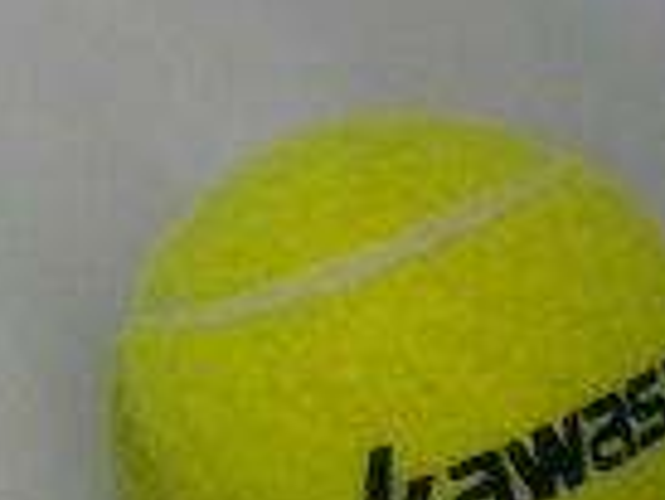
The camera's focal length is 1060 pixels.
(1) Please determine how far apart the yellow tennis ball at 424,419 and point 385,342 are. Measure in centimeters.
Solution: roughly 0.7 centimetres
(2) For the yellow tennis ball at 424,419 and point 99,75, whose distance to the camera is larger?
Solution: point 99,75
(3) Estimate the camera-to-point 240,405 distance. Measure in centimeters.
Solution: roughly 9.2 centimetres
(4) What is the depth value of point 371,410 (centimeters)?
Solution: roughly 8.9 centimetres
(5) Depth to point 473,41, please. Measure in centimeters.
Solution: roughly 16.9 centimetres
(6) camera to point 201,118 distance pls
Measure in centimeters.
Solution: roughly 16.5 centimetres
